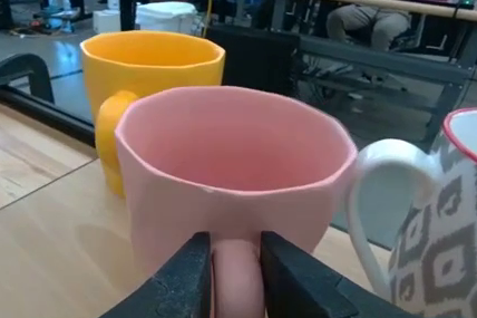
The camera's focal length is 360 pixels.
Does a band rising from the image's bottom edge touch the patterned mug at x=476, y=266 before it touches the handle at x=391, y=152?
Yes.

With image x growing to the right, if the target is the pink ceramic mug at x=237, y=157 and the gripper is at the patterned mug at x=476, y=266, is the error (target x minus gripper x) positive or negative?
Negative.

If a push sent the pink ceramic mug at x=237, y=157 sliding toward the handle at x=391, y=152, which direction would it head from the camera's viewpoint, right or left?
Right.

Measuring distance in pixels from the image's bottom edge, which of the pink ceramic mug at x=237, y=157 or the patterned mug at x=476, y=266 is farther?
The pink ceramic mug.

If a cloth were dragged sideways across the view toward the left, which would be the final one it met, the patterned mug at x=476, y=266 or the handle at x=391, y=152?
The handle.

